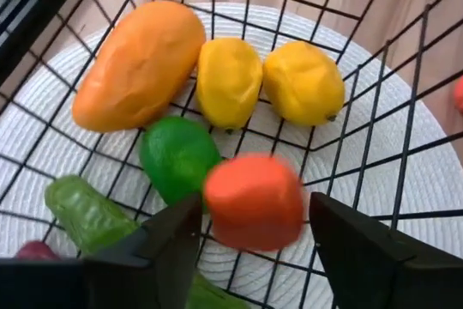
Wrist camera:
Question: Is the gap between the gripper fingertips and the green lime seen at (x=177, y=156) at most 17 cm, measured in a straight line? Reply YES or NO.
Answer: YES

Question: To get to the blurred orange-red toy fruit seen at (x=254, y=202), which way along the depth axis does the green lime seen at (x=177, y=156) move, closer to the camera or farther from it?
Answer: Closer

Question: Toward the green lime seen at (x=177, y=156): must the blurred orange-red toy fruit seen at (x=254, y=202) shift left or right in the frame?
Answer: Left

